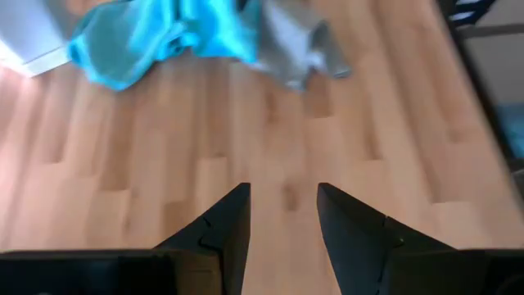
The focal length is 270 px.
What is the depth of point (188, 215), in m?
0.306
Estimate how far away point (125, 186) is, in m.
0.322
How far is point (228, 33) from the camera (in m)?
0.360
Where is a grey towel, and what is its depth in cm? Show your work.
Location: (299, 48)
Opposite edges: (259, 37), (341, 53)
Span in pixels = √((341 - 259)² + (53 - 37)²) = 84 px
Real span ≈ 11.8 cm
Depth = focal length × real span / span in pixels = 270 × 11.8 / 84 = 37.9 cm
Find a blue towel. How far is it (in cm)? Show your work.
Location: (132, 33)
Opposite edges: (69, 45), (256, 45)
Span in pixels = 256 - 69 = 187 px
Real span ≈ 26.7 cm
Depth = focal length × real span / span in pixels = 270 × 26.7 / 187 = 38.6 cm
